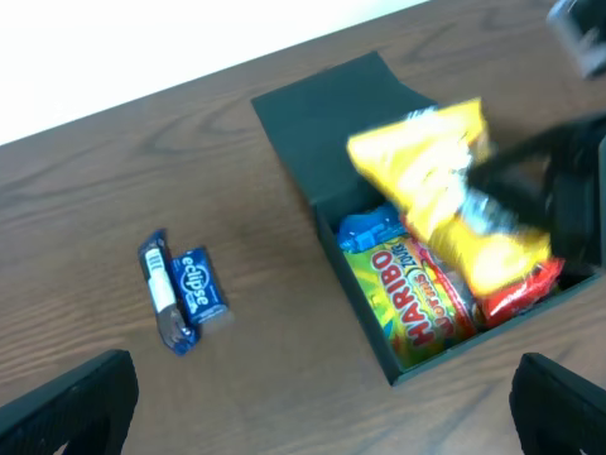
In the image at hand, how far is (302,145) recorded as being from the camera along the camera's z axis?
1.671ft

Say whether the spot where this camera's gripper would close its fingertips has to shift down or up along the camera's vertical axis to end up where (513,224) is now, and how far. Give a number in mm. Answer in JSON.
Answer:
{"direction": "up", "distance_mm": 36}

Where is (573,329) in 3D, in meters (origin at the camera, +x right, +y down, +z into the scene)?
(0.273, 0.103, 0.399)

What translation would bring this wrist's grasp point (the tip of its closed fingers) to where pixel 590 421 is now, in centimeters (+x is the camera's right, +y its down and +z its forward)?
(4.5, -0.1, -2.9)

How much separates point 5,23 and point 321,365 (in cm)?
54.9

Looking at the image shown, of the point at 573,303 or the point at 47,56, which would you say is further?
the point at 47,56

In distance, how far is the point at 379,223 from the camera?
427 millimetres

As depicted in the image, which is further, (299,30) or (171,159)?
(299,30)

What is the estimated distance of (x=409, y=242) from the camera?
433 mm

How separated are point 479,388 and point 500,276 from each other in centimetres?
16.8

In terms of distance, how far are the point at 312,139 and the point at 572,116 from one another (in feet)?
1.109

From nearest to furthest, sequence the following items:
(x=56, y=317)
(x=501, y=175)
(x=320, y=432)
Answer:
(x=501, y=175), (x=320, y=432), (x=56, y=317)

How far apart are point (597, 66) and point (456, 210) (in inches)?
4.94

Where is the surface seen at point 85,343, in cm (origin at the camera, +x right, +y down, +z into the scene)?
(-23.8, 12.7, 45.6)

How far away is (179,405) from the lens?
0.415 metres

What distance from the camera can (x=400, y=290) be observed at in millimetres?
414

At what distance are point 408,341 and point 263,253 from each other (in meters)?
0.189

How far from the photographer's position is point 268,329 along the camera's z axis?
43.9 centimetres

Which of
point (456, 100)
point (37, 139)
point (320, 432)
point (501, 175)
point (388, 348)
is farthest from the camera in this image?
point (37, 139)

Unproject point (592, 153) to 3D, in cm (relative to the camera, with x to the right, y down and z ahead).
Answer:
(13.3, -3.4, 18.1)

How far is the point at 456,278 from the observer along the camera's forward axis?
0.402 metres

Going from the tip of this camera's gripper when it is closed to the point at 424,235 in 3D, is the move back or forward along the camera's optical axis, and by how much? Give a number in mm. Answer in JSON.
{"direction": "forward", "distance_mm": 213}

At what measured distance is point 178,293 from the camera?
1.465ft

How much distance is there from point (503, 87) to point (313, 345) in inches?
16.80

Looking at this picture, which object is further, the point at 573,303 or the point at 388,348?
the point at 573,303

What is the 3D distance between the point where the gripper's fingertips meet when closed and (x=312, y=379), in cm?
33.6

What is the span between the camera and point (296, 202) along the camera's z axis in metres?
0.505
